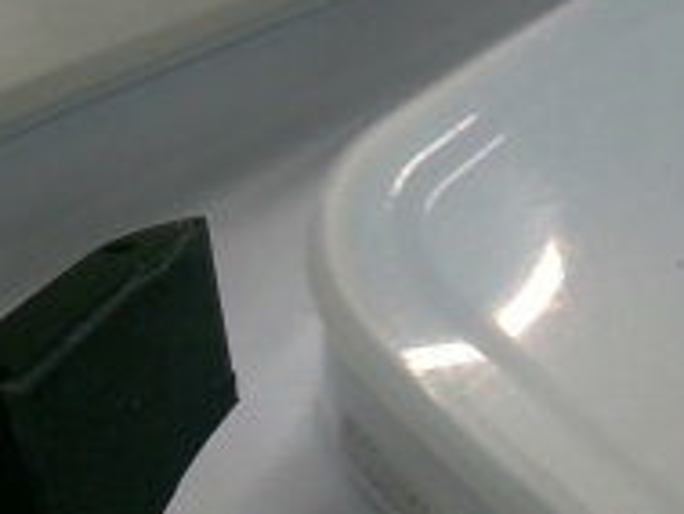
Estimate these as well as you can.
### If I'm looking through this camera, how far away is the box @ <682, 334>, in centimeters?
10.8 centimeters.

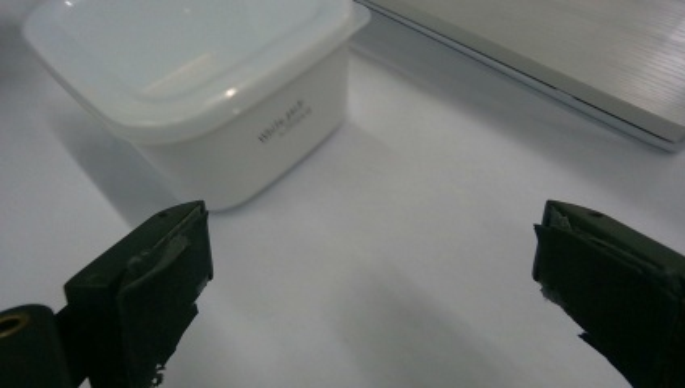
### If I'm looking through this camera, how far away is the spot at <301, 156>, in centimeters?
18.0 centimeters.

